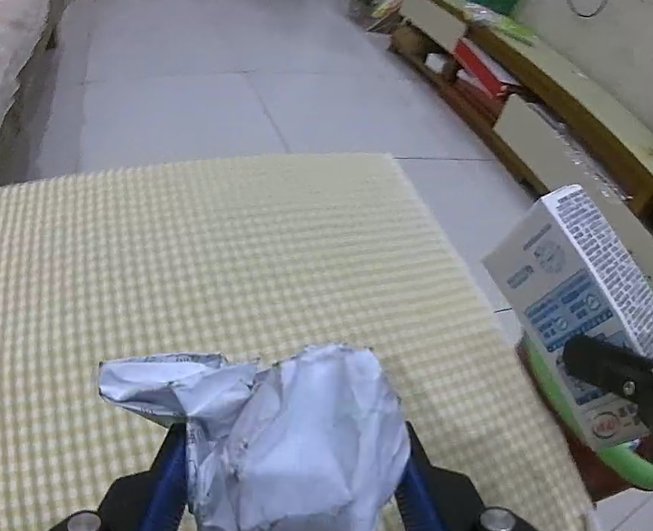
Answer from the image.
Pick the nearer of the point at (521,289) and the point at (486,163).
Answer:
The point at (521,289), it seems.
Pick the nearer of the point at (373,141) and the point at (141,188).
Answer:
The point at (141,188), it seems.
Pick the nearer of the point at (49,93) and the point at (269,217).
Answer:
The point at (269,217), it seems.
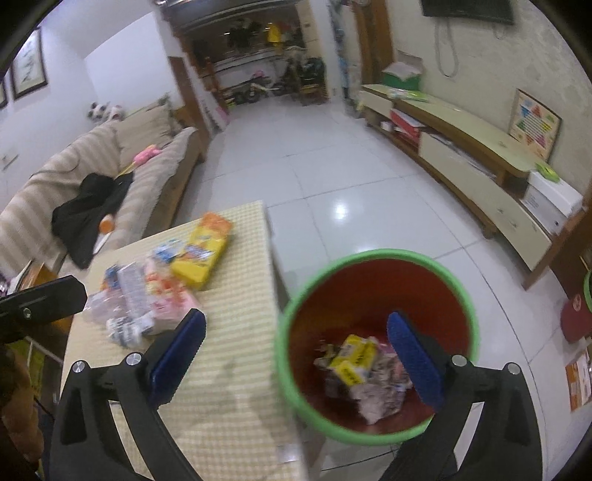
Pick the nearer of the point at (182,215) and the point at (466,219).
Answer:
The point at (466,219), it seems.
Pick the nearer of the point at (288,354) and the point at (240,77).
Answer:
The point at (288,354), it seems.
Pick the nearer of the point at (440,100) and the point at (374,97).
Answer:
The point at (440,100), it seems.
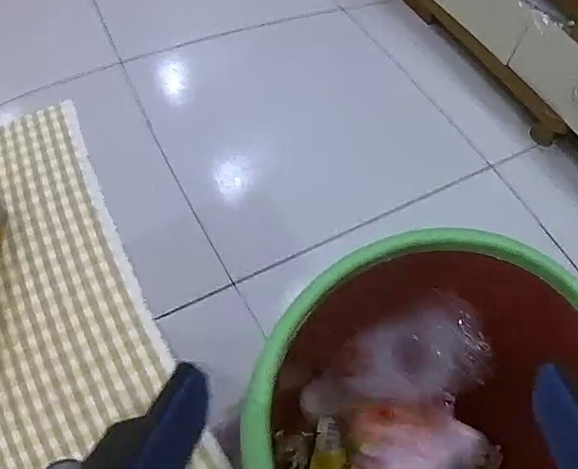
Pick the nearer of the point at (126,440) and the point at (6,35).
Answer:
The point at (126,440), it seems.
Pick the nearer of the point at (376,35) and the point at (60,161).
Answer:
The point at (60,161), it seems.
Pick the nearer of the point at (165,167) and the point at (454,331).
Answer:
The point at (454,331), it seems.
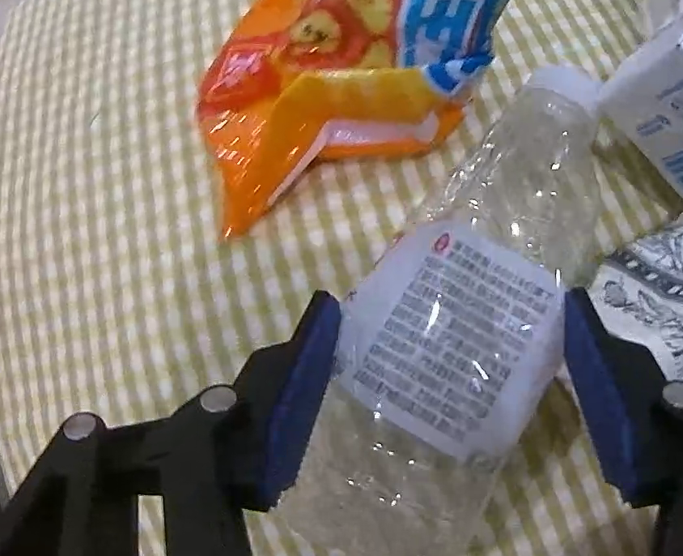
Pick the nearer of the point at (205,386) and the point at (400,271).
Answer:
The point at (400,271), it seems.
